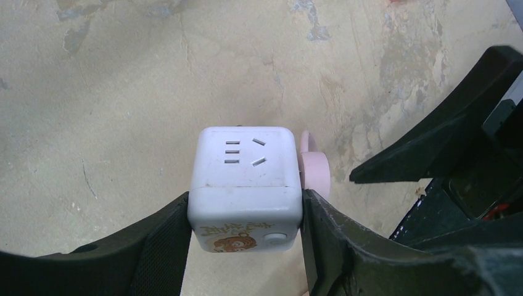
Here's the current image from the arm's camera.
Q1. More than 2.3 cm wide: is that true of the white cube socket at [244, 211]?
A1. yep

